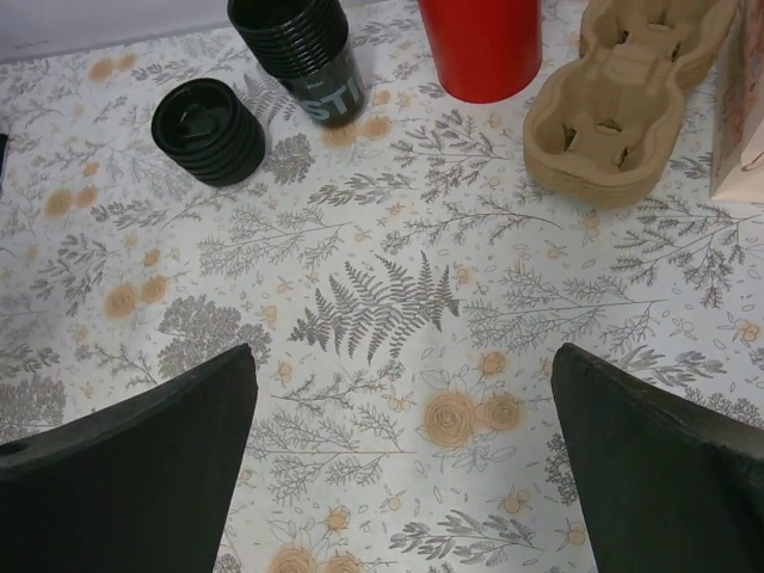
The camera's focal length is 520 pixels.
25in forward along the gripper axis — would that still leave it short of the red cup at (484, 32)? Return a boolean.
false
